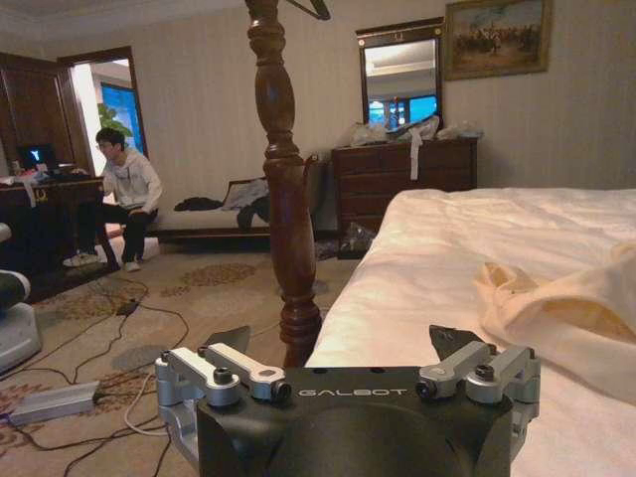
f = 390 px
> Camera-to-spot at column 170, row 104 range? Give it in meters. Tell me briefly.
Close to 4.16 metres.
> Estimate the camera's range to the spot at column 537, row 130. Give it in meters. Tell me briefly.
The spot at column 537, row 130 sits about 3.42 metres away.
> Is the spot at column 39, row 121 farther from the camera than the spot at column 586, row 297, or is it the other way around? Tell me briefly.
The spot at column 39, row 121 is farther.
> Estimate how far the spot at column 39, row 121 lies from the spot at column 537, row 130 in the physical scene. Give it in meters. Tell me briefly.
Estimated: 4.94 metres.
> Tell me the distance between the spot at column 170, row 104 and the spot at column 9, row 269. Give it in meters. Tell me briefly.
Around 2.28 metres.
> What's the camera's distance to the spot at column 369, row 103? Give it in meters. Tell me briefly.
I'd estimate 3.63 metres.
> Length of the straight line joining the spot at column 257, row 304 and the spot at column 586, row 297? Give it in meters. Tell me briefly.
2.13 metres
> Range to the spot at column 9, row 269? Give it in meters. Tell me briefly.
I'd say 2.71 metres.
